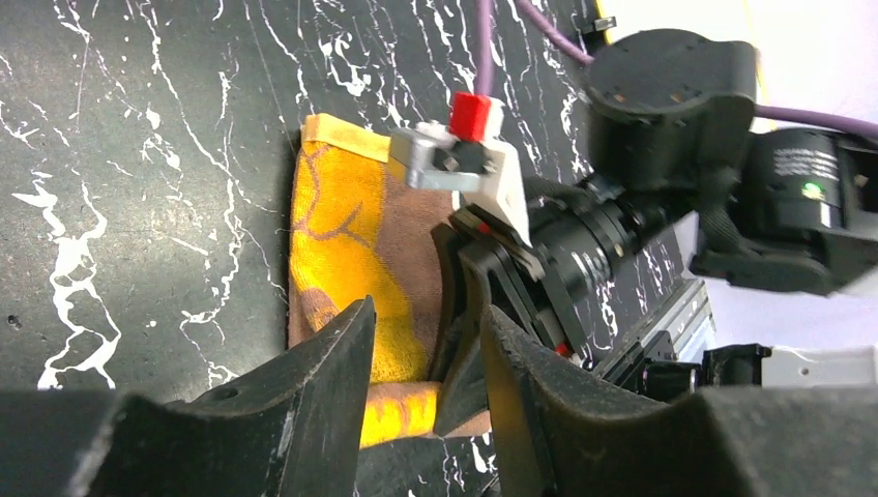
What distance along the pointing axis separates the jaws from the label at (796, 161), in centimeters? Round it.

10 cm

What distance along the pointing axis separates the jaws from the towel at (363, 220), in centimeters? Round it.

11 cm

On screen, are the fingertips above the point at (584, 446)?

yes

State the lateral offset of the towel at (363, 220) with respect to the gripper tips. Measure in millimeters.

left 39 mm

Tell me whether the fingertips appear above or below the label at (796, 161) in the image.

below

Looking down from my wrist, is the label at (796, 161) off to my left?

no

